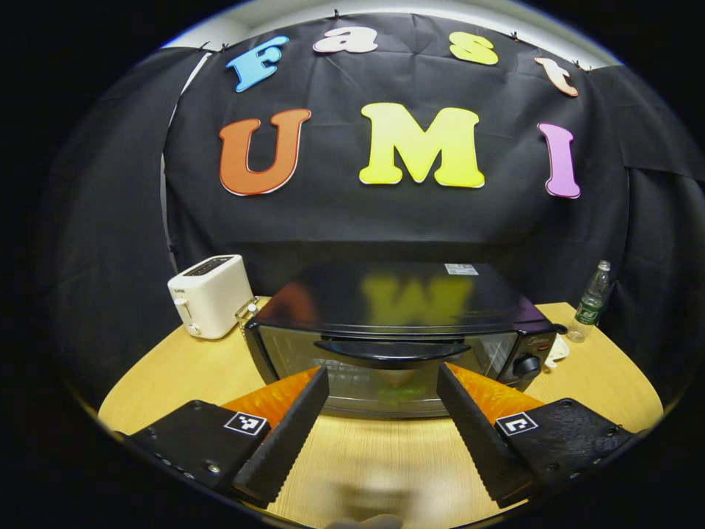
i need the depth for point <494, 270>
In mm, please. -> Somewhere near 311 millimetres.
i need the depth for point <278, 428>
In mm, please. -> Somewhere near 69 millimetres.
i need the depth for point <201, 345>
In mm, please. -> Somewhere near 403 millimetres.
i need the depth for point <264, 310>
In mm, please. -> Somewhere near 232 millimetres.
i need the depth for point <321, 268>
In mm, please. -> Somewhere near 359 millimetres.
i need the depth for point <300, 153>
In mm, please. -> Somewhere near 542 millimetres.
